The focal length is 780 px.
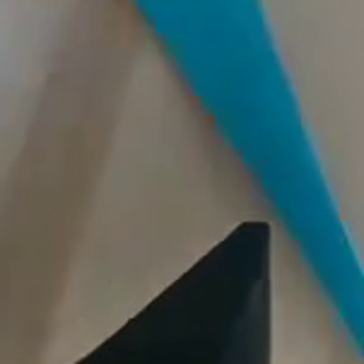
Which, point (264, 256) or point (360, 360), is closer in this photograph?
point (264, 256)

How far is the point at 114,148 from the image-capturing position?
0.402 feet

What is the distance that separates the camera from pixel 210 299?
0.080 m

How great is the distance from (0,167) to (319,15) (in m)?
0.054

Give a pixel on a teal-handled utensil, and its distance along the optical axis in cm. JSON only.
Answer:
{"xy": [256, 136], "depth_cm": 12.2}

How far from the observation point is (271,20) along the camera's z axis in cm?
12.0

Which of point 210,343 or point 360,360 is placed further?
point 360,360

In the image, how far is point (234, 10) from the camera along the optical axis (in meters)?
0.118

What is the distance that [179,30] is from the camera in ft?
0.387

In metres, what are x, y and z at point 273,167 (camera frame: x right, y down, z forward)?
(0.015, -0.002, 0.123)

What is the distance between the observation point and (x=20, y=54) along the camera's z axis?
0.394 ft

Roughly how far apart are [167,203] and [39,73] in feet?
0.090

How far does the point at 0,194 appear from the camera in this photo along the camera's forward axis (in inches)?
4.87

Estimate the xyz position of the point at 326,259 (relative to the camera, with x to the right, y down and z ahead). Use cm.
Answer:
(2.4, 1.3, 12.7)

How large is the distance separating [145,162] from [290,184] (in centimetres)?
2.3

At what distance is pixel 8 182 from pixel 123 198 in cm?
1.7

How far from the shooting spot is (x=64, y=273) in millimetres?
127

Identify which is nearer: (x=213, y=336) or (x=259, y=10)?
(x=213, y=336)
